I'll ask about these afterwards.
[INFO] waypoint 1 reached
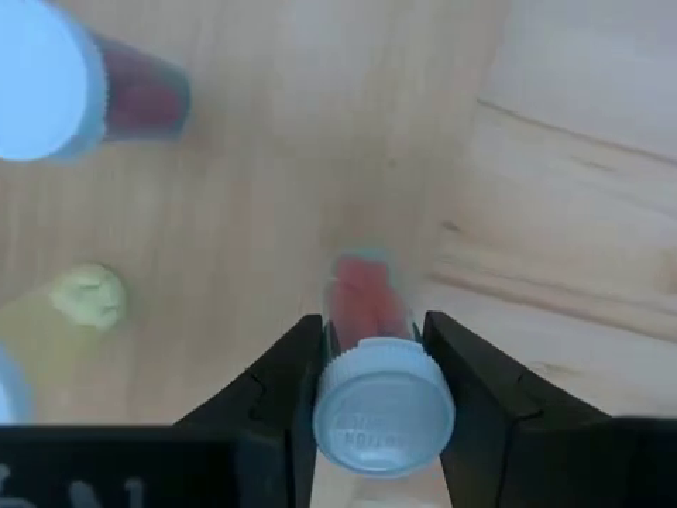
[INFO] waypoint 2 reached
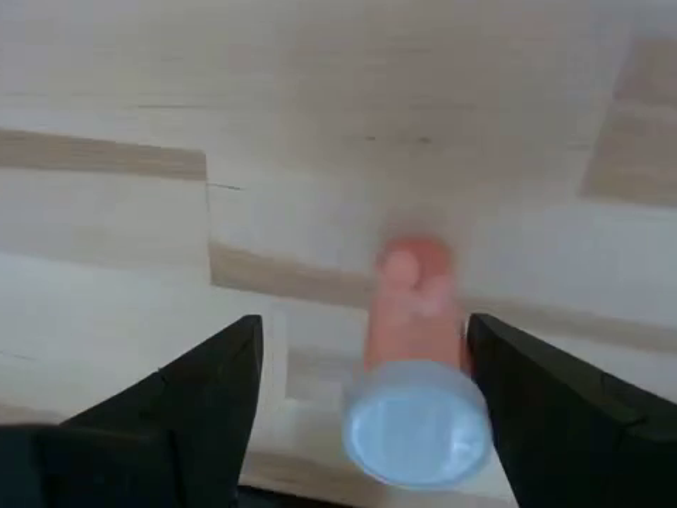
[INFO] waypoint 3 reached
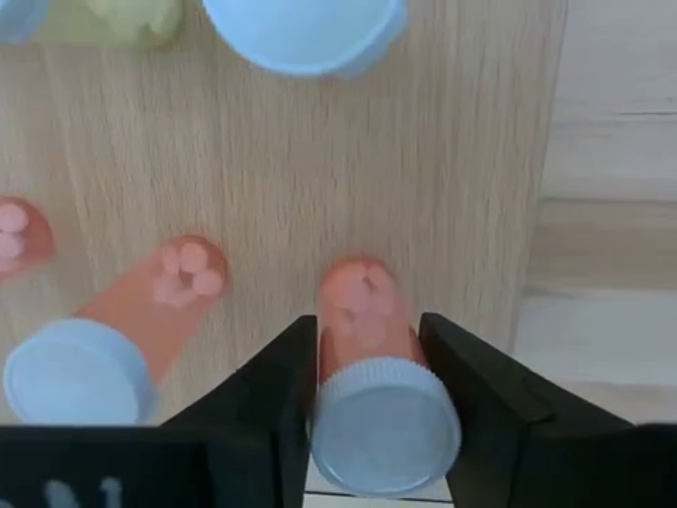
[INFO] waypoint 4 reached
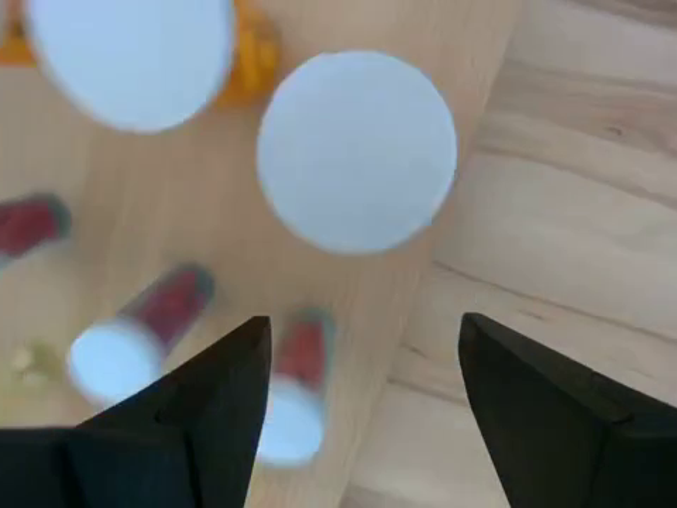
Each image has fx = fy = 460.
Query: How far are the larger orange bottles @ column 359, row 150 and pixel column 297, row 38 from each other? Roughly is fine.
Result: 0.08 m
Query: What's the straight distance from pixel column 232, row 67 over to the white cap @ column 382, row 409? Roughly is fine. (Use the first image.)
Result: 0.10 m
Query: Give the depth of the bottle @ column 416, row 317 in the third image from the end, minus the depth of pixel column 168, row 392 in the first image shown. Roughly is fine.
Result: -0.05 m
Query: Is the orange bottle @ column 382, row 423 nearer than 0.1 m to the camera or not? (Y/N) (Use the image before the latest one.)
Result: Y
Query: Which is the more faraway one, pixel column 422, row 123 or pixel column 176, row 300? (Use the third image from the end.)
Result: pixel column 176, row 300
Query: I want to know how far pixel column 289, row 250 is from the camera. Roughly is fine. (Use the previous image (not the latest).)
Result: 0.13 m
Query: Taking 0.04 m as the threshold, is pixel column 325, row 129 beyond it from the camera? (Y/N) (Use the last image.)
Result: Y
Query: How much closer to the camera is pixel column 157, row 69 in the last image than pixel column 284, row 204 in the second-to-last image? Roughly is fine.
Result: 0.03 m
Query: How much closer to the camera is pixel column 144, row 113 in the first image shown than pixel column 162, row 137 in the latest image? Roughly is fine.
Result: 0.07 m
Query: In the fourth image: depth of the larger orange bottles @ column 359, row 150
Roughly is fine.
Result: 0.10 m
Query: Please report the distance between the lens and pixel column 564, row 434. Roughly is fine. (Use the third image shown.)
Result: 0.06 m
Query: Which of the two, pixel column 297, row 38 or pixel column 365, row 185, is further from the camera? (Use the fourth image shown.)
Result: pixel column 297, row 38
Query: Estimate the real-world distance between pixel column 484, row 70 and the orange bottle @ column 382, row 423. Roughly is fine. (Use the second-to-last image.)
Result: 0.09 m
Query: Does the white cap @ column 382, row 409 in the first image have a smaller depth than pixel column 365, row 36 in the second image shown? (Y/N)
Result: Y
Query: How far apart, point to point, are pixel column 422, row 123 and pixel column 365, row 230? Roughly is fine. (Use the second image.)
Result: 0.03 m
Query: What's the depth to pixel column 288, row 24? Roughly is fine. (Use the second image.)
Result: 0.11 m
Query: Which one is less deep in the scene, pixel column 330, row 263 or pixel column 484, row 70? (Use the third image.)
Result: pixel column 484, row 70
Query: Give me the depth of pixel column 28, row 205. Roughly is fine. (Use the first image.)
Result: 0.14 m
